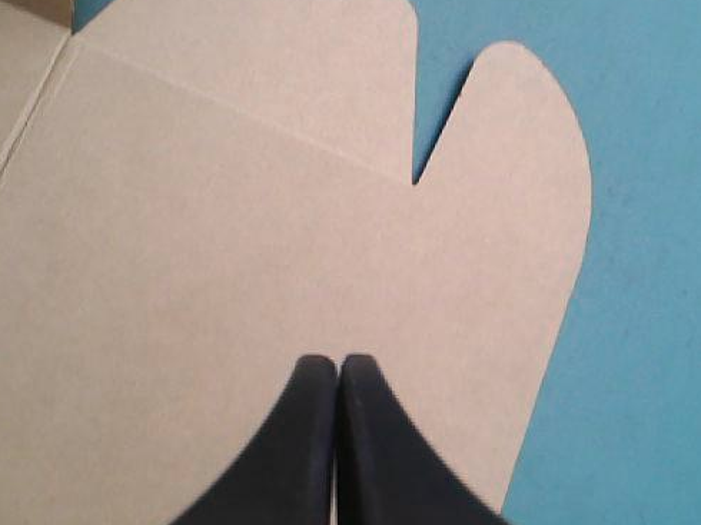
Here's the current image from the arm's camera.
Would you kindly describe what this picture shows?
A dark two-fingered gripper is positioned over a flat, creased piece of brown cardboard with rounded flaps, lying on a teal-blue surface.

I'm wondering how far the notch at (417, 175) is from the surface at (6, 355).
8.4 in

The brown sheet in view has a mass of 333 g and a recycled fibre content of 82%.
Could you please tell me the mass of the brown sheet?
333 g

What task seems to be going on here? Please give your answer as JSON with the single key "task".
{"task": "handling or folding a flat piece of cardboard with a gripper"}

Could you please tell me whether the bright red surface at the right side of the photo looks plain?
It's teal-blue, not red, and looks plain.

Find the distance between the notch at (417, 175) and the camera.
14.5 in

